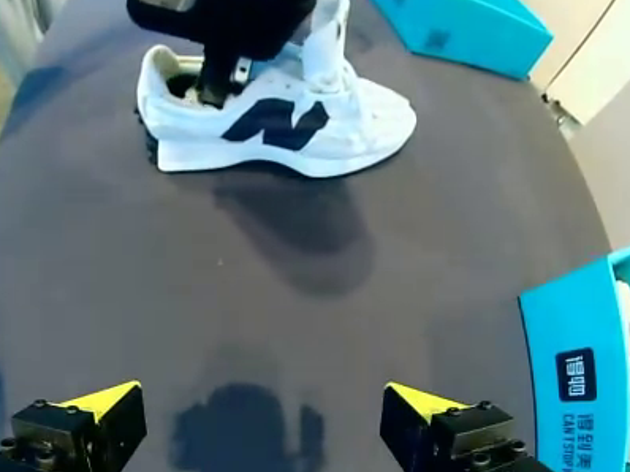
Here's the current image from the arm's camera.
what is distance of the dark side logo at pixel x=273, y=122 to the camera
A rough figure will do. Roughly 29 cm.
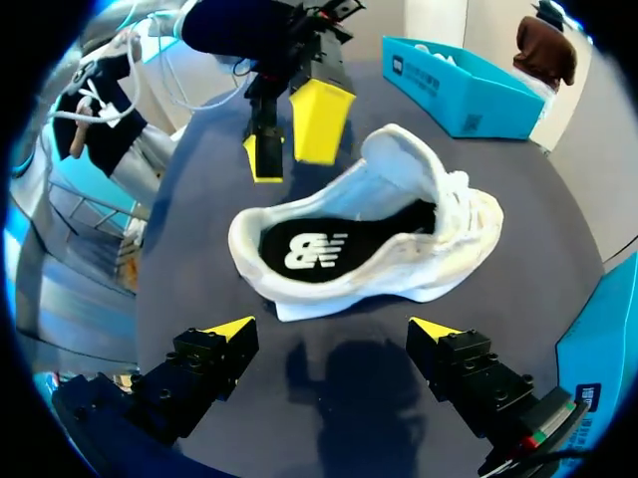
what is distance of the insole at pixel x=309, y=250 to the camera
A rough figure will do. Roughly 18 cm.
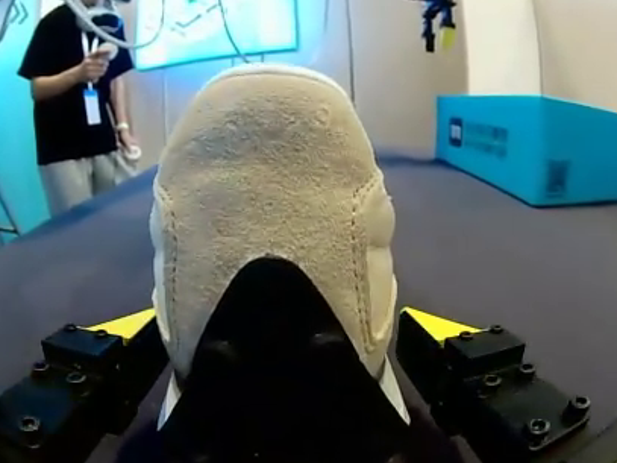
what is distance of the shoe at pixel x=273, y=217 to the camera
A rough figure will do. Roughly 7 cm.
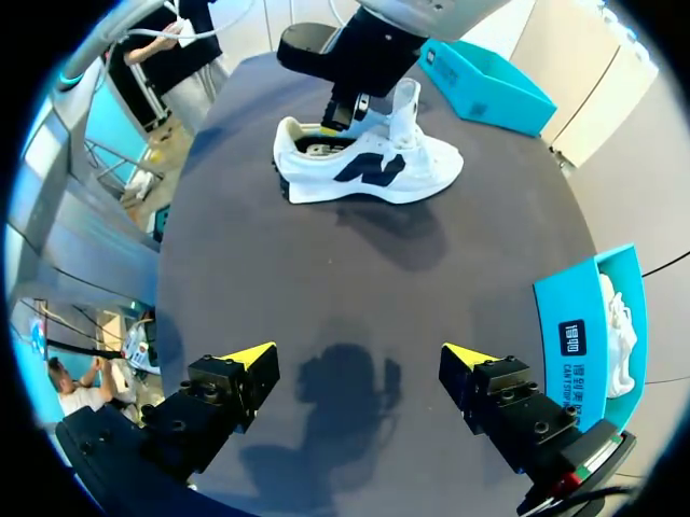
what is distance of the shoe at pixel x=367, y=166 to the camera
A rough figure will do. Roughly 28 cm.
